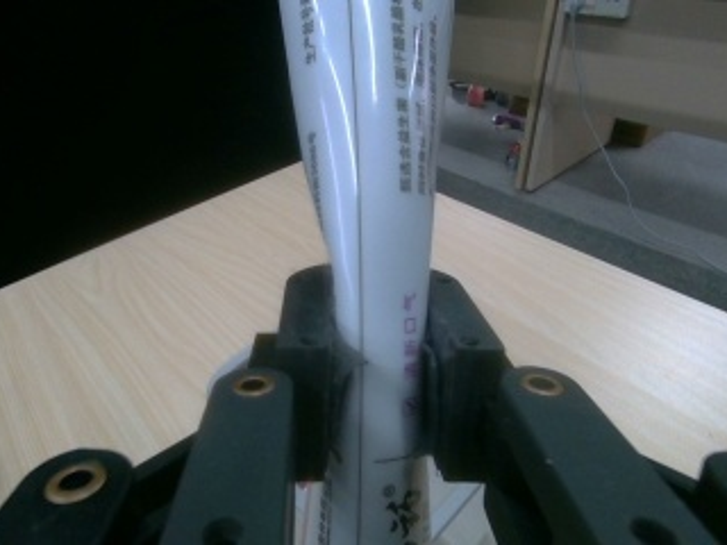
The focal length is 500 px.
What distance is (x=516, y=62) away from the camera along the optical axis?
1633 mm

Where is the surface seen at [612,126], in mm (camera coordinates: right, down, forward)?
(973, -578, 2024)

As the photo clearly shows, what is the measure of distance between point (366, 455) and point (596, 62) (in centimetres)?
167.2

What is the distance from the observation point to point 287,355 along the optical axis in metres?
0.07

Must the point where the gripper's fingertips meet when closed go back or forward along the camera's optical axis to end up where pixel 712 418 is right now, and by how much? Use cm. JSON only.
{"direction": "forward", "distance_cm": 22.1}

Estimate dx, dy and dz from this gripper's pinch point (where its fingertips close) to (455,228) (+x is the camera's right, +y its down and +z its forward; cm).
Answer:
(9.3, -5.2, 40.2)

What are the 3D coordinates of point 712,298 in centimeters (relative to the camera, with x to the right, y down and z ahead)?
(90.2, 6.8, 135.7)

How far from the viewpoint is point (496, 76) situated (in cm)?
171.0

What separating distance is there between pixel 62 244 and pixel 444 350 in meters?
0.59

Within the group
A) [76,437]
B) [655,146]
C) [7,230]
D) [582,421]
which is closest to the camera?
[582,421]

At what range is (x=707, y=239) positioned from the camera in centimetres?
156.0

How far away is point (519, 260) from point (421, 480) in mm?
409

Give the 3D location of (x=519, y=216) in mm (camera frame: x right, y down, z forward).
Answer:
(518, -187, 1708)

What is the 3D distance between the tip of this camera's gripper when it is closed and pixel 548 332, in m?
0.32

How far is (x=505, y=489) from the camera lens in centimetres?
7.0

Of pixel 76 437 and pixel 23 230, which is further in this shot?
pixel 23 230

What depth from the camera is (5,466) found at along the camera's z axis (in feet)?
1.01

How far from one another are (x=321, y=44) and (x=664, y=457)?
338 mm

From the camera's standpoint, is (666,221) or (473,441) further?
(666,221)

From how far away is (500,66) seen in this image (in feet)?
5.51

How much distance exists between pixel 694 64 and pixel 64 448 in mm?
1576

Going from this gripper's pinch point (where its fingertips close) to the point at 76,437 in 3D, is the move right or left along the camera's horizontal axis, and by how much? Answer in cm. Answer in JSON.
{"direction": "left", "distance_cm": 19.8}

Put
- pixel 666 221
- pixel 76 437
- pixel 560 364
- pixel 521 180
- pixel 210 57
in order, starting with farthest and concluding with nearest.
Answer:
pixel 521 180 → pixel 666 221 → pixel 210 57 → pixel 560 364 → pixel 76 437

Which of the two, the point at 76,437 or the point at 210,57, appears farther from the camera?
the point at 210,57

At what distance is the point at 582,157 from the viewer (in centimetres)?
197.1

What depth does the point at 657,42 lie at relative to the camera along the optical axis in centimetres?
134.8

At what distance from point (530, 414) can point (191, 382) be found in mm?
338
